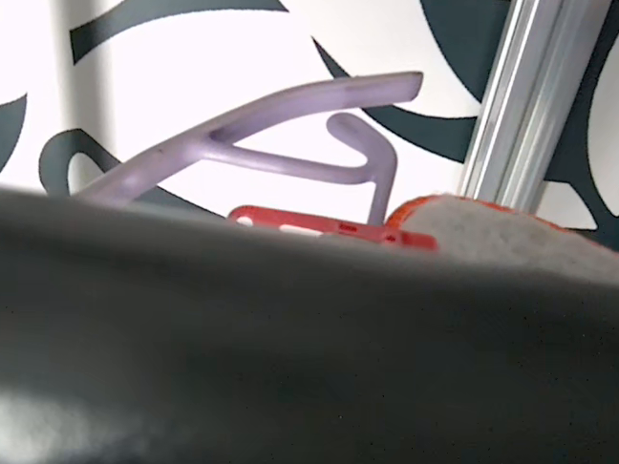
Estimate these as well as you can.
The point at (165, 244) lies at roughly 4.5 centimetres from the camera.
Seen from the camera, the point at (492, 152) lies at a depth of 32.5 centimetres.
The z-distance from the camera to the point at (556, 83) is 30.8 centimetres.
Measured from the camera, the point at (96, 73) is 32.4 centimetres away.
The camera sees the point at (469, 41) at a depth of 30.4 centimetres.
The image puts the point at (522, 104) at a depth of 31.1 centimetres.
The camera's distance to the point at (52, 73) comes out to 32.5 centimetres.
